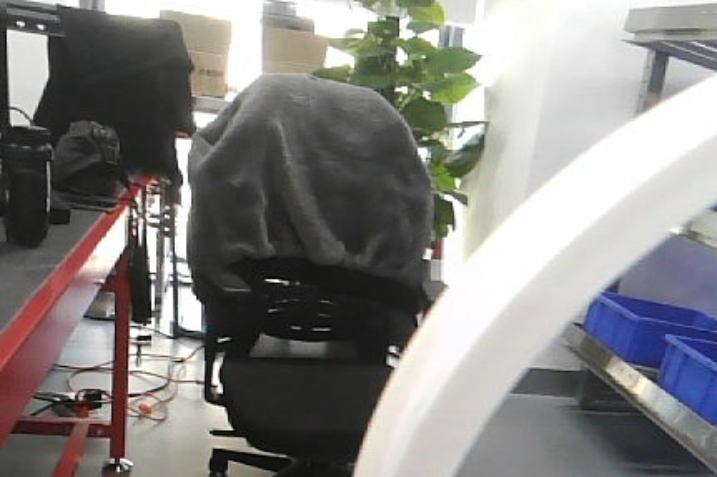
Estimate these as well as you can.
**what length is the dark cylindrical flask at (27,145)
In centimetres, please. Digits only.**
20.6

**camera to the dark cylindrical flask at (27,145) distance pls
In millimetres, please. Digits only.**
1433

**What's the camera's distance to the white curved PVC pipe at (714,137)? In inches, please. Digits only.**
2.9

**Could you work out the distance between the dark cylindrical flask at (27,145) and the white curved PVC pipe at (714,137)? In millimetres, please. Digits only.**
1516

